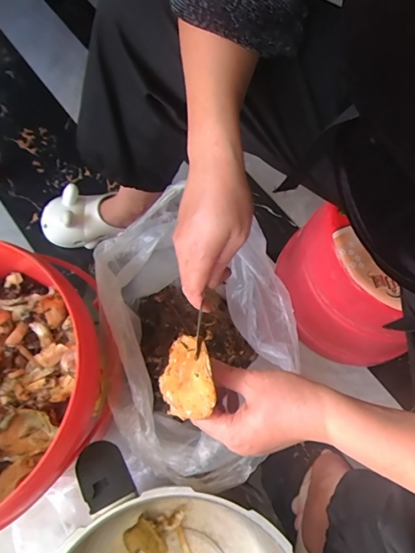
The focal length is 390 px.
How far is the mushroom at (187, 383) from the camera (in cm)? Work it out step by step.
Endpoints: (179, 337), (193, 421)
Real size ≈ 7.7 cm
Size in pixels = √((193 − 179)² + (421 − 337)²) = 85 px
Depth = focal length × real size / size in pixels = 390 × 7.7 / 85 = 35.3 cm
